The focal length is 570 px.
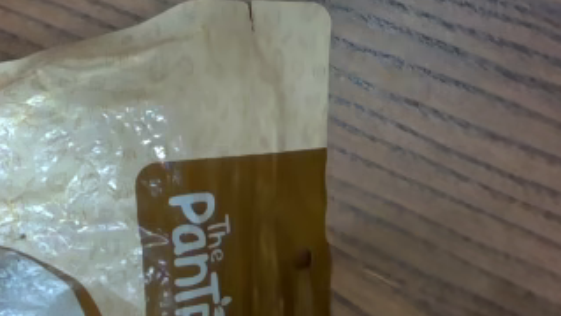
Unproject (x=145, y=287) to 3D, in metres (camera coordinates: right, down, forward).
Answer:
(-0.037, 0.035, 0.151)

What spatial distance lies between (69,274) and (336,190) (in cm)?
8.6

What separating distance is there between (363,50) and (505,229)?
0.072m

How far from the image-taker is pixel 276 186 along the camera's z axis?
0.170 meters

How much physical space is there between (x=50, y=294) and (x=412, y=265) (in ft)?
0.371

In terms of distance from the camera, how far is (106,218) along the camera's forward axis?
148 millimetres

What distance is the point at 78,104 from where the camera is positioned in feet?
0.479

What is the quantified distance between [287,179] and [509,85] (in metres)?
0.073

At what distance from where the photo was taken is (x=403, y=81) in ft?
0.603

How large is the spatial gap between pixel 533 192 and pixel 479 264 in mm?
28

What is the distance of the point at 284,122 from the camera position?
170 millimetres

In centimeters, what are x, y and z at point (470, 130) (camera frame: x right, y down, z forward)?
(5.7, -0.8, 18.7)

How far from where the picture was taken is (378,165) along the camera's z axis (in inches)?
7.34

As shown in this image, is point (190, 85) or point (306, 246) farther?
point (306, 246)

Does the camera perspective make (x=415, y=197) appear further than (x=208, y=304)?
Yes

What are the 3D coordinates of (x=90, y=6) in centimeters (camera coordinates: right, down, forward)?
(-6.0, -4.8, 17.6)

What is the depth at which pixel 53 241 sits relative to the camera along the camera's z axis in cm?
14.8

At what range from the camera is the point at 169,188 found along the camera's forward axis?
5.91 inches

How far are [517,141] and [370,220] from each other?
0.050m

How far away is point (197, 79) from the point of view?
154 mm
